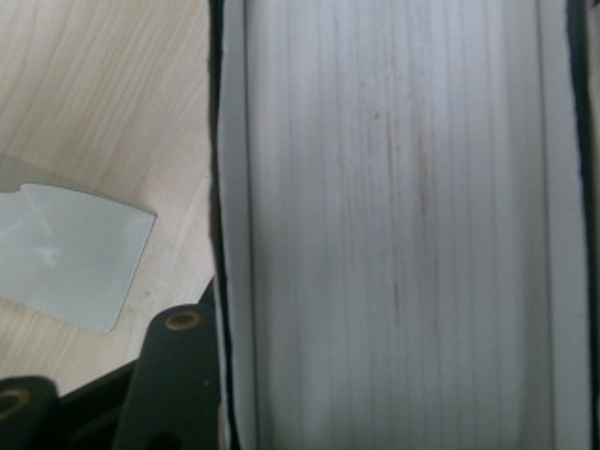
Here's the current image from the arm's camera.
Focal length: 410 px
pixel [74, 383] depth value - 26.6 cm
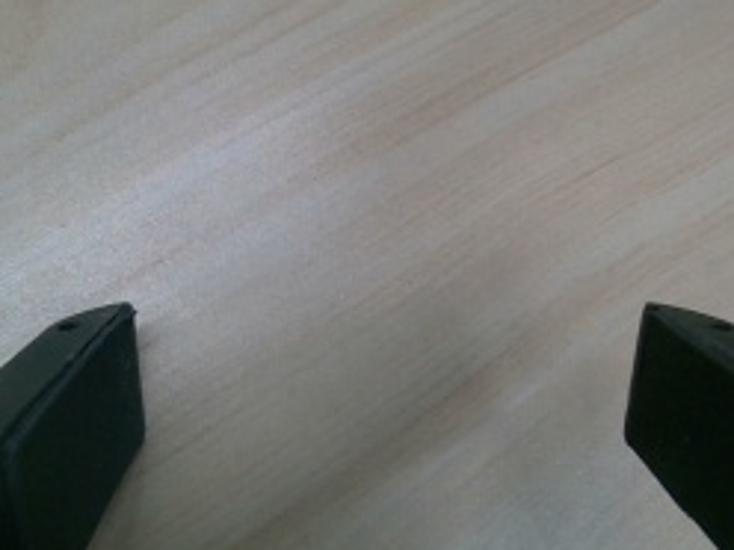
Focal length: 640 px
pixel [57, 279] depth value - 10.1 cm
